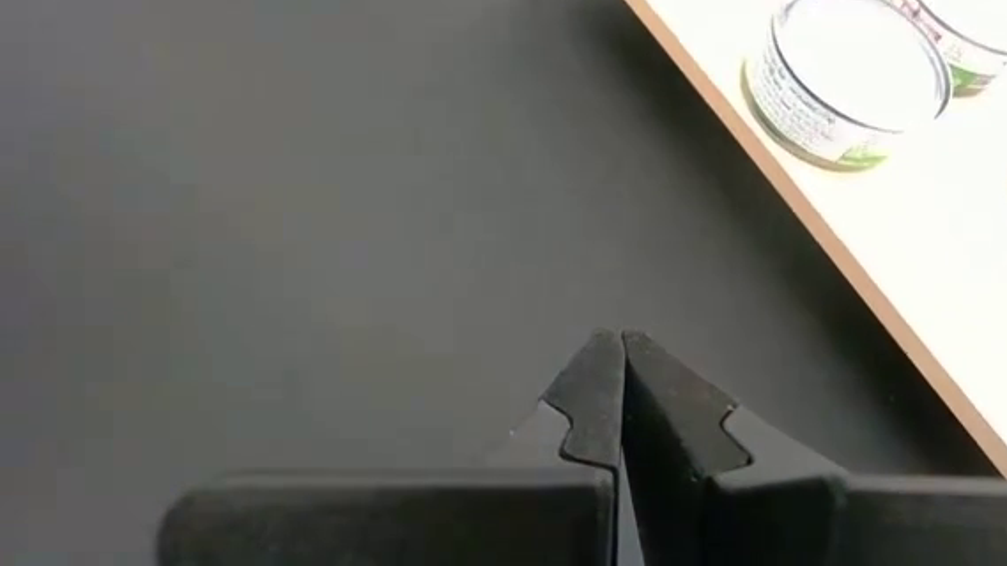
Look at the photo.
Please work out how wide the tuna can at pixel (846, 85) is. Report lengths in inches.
About 2.8 inches
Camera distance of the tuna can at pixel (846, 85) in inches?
About 9.4 inches
